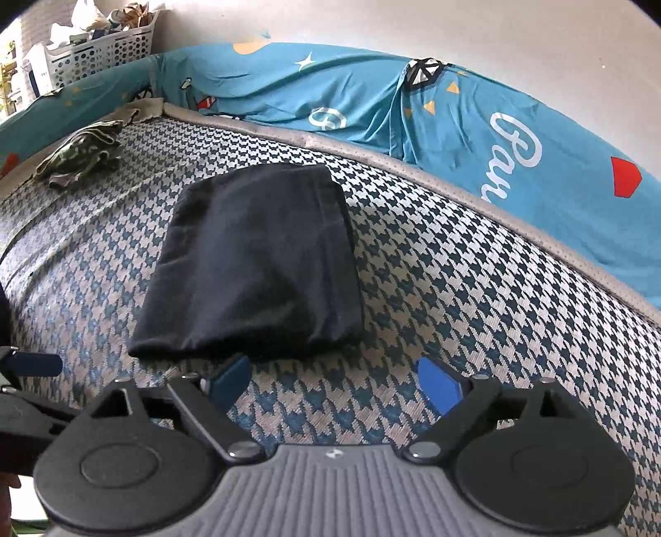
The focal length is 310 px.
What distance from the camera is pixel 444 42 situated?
354 mm

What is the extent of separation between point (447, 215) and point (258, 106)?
406 mm

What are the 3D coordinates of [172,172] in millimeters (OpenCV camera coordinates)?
(-236, -168, 384)

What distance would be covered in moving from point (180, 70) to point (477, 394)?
0.843 metres

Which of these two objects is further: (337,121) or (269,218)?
(337,121)

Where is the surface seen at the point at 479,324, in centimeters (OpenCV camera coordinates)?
(12.7, 3.2, 24.9)

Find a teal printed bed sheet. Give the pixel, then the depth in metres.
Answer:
[371, 103], 0.396 metres

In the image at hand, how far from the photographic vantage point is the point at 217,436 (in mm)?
61

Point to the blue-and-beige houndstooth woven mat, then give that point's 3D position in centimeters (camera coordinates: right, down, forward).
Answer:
(455, 298), at (11.0, 1.0, 26.6)

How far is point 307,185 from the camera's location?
0.284 m

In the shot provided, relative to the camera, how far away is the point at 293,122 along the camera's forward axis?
475mm

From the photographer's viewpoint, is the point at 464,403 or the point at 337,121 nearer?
the point at 464,403

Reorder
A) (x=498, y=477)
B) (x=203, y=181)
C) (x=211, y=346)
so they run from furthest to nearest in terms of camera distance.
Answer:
(x=203, y=181)
(x=211, y=346)
(x=498, y=477)

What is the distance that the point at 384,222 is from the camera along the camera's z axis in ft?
1.082

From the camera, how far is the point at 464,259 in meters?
0.298

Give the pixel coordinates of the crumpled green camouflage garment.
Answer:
[81, 155]

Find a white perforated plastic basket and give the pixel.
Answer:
(98, 50)

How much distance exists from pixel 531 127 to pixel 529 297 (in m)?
0.231

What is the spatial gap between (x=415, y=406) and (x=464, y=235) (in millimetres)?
210

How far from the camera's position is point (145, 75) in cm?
54.7

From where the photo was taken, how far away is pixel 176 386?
0.081 m
